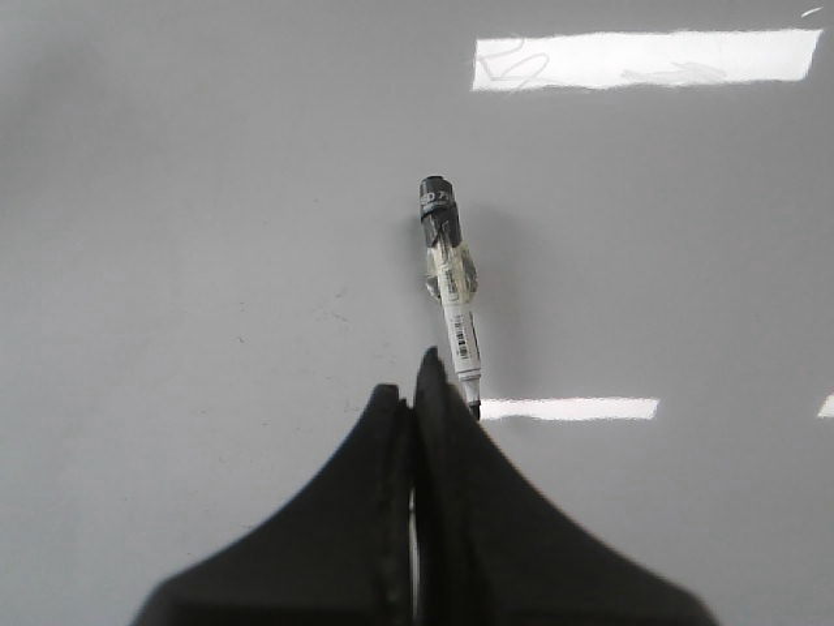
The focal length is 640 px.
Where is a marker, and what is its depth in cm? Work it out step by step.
Location: (450, 268)
Edge pixels: (443, 179), (460, 384)
Size in pixels = sqrt((460 - 443)**2 + (384 - 179)**2) = 206 px
Real size ~ 11.4 cm
Distance from the camera = focal length * real size / size in pixels = 640 * 11.4 / 206 = 35.4 cm
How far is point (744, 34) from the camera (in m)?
0.425
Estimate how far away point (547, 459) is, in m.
0.353
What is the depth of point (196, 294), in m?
0.371
